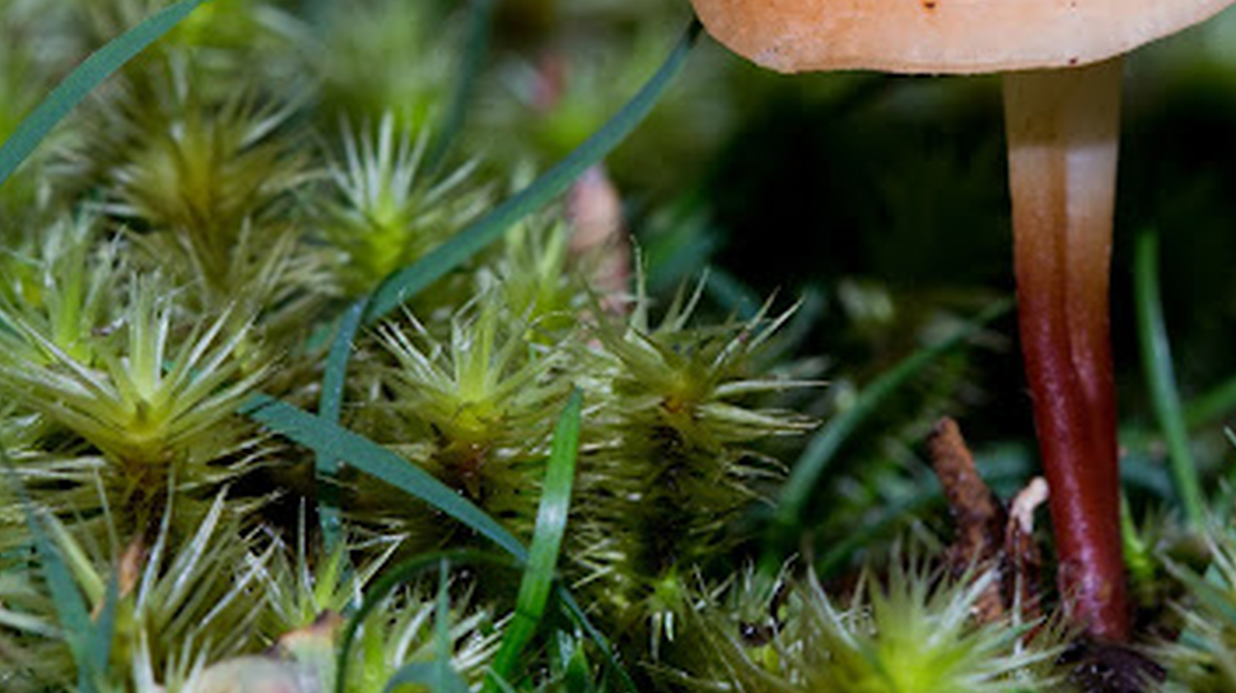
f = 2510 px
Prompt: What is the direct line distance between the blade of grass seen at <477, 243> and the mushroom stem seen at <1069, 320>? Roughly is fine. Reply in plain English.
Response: roughly 43 millimeters

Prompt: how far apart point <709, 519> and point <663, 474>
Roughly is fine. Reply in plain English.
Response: Around 5 millimeters.

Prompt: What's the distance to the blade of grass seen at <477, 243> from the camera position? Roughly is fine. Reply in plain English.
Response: Maybe 177 millimeters.

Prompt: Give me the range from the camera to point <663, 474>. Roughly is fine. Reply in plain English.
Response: Point <663, 474> sits about 173 millimeters away.

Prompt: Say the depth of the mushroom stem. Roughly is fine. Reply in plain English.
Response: It's about 184 millimeters away.

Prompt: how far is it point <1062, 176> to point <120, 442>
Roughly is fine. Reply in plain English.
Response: ~67 millimeters

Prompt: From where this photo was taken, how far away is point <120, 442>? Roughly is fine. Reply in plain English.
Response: 166 millimeters or so.

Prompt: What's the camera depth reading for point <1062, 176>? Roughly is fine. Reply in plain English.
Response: 182 millimeters.

